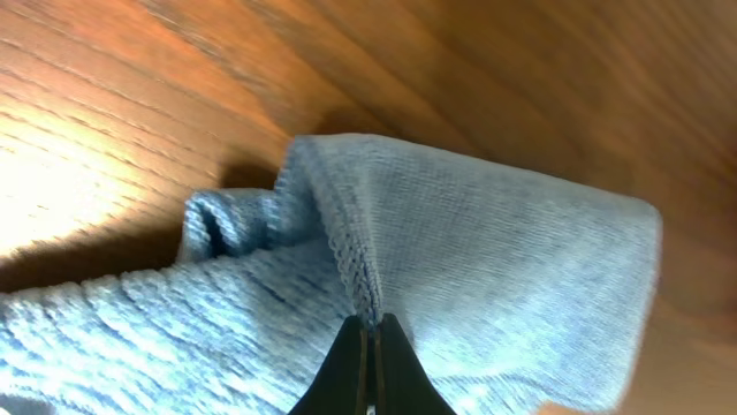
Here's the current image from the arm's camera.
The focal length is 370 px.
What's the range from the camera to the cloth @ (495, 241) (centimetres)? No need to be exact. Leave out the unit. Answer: 13
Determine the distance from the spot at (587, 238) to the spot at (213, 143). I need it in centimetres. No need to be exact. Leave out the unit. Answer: 13
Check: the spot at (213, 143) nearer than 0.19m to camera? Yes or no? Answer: yes
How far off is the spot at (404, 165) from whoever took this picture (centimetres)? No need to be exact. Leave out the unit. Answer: 11
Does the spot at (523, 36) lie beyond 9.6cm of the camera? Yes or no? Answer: yes
